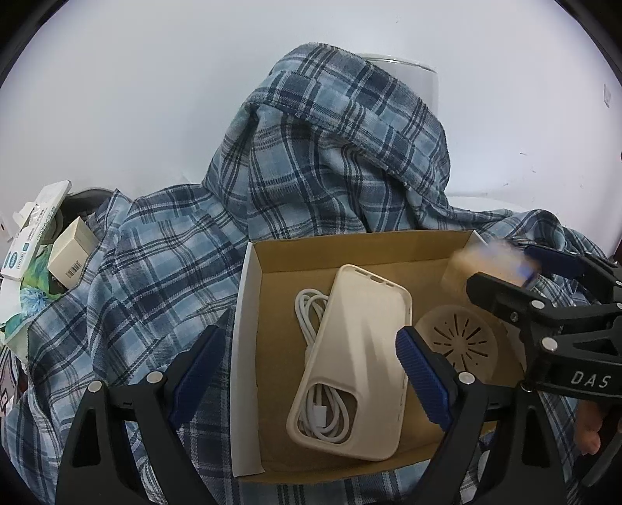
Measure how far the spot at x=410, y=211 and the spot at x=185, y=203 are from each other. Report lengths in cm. 25
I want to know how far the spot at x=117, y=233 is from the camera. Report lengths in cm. 17
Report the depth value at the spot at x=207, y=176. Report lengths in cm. 23
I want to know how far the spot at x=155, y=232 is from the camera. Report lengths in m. 0.20
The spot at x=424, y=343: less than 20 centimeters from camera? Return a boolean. True
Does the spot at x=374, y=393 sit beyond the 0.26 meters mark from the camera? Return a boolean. False
